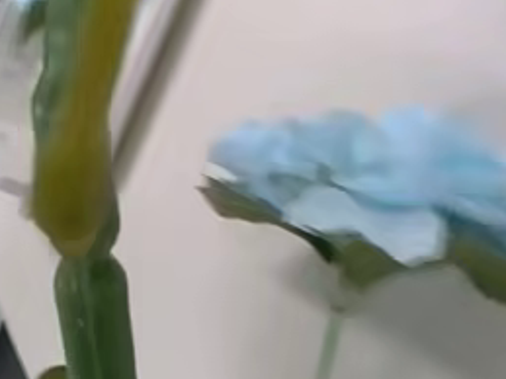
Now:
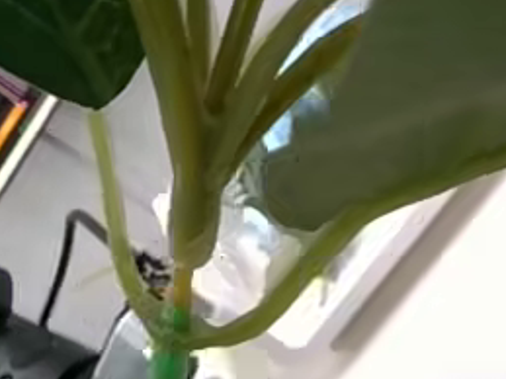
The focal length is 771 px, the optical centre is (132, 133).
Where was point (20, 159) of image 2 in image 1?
out of view
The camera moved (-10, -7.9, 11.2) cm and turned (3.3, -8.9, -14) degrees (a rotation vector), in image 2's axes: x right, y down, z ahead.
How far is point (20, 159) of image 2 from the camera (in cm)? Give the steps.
Match in image 1: out of view, so can't triangulate
Depth ≈ 207.1 cm
